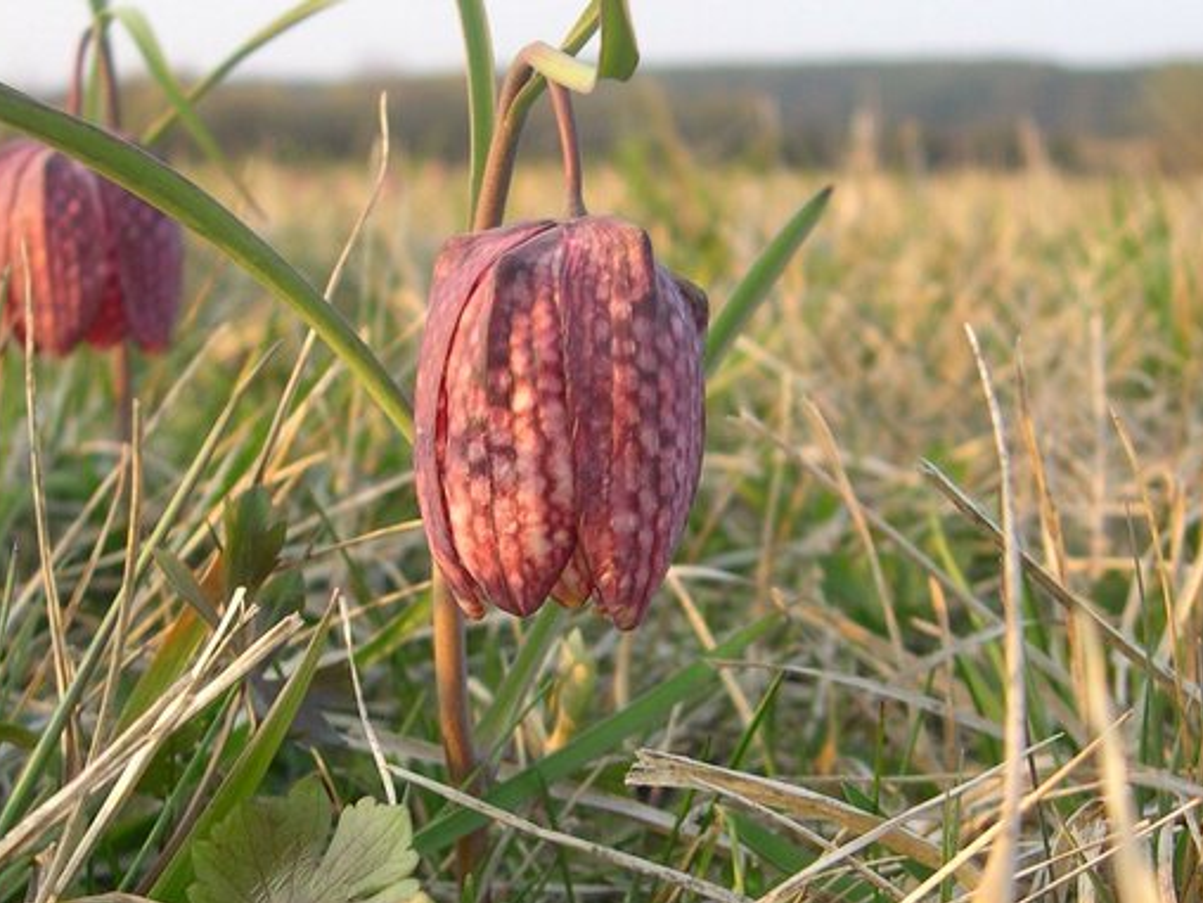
what is distance of the curved grass blade @ [247, 764] to the camera
Answer in centimetres. Use a full sentence. Answer: The camera depth at the curved grass blade @ [247, 764] is 24.4 cm.
Would the clover-like green leaf @ [318, 885] be farther from the viewpoint than the grass blade @ [761, 278]? Answer: nope
What's the range from the camera to the slender green leaf @ [600, 740] (centimetres)? Use a full sentence. Answer: From the lens, the slender green leaf @ [600, 740] is about 28.0 cm away.
How far from the camera would you say the flower bell shape @ [560, 415] is (centimetres)? Use a full sentence. Answer: Judging by eye, the flower bell shape @ [560, 415] is 23.9 cm from the camera.
Camera distance of the green flower stem @ [446, 605] (centimetres)? Use a full sentence. Answer: The range from the camera to the green flower stem @ [446, 605] is 26.5 cm.
Camera-to-point at [614, 434] range (centimetres)? Use a full sentence. Answer: Judging by eye, the point at [614, 434] is 24.0 cm from the camera.
What distance separates the point at [631, 513] from the camera (centimetres)? Use a full sentence. Answer: The distance from the camera to the point at [631, 513] comes out to 24.1 cm.
